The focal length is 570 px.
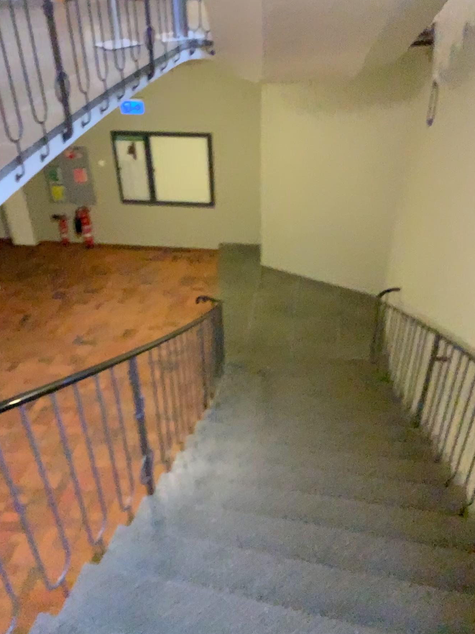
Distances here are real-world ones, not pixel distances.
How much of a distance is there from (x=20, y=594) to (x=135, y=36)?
3699 mm

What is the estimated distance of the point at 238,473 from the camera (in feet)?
10.8

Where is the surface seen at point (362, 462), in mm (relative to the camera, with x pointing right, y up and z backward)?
(786, -917, -3633)

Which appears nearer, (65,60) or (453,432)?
(65,60)

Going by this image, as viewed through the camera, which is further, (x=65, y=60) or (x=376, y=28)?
(x=376, y=28)

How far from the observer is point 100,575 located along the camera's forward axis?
2.21 meters

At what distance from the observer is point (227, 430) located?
403 cm

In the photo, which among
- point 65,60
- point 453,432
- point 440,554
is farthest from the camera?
point 453,432

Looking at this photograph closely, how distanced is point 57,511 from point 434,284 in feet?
11.1

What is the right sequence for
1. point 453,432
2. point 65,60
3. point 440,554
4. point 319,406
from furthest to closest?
point 319,406, point 453,432, point 65,60, point 440,554

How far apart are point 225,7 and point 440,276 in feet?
7.99

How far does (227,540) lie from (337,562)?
481 mm

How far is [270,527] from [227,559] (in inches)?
14.8

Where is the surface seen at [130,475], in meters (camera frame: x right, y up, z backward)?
(-0.49, -0.73, -2.62)

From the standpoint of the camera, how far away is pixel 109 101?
3.93m

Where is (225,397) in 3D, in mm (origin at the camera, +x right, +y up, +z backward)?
(-105, -679, -4820)

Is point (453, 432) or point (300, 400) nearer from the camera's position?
point (453, 432)

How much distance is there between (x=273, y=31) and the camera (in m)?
3.72

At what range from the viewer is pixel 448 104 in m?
4.37

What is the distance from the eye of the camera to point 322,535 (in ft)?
8.81

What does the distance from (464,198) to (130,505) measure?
3.10 metres

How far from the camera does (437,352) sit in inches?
156

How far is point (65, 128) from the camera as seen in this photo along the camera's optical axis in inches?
131
